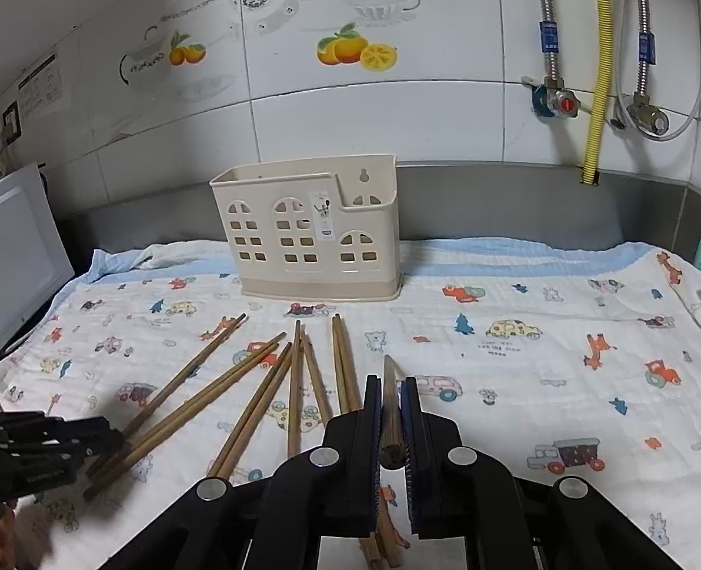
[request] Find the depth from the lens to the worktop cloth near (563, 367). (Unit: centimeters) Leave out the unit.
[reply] 27
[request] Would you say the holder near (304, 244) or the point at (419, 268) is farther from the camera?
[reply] point at (419, 268)
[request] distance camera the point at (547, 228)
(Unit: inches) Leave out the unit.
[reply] 17
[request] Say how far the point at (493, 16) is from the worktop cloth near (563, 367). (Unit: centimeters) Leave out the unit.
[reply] 41
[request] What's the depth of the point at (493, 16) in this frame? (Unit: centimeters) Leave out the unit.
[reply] 33
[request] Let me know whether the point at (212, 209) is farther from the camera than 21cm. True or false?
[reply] true
